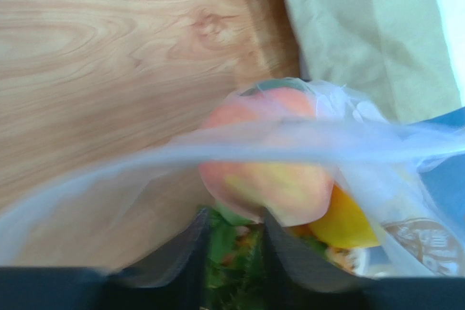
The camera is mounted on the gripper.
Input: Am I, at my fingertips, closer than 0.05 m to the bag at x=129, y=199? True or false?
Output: false
